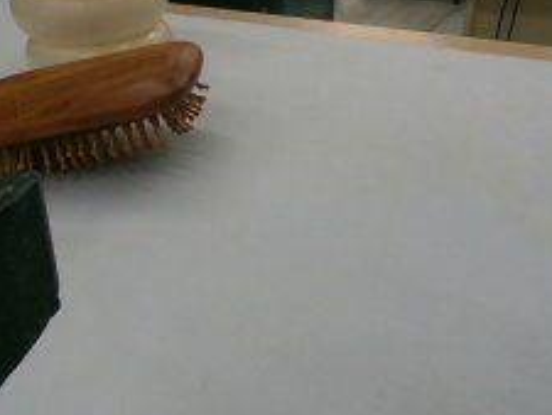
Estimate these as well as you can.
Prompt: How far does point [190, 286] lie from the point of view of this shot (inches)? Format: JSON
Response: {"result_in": 7.8}

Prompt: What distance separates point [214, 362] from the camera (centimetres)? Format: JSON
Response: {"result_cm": 16.9}

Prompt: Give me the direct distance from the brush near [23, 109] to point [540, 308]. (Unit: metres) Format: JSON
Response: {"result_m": 0.227}

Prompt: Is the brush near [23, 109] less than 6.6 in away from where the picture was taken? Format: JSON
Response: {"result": false}

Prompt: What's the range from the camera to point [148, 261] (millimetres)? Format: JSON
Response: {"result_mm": 212}

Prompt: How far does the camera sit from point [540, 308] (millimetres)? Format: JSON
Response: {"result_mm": 178}

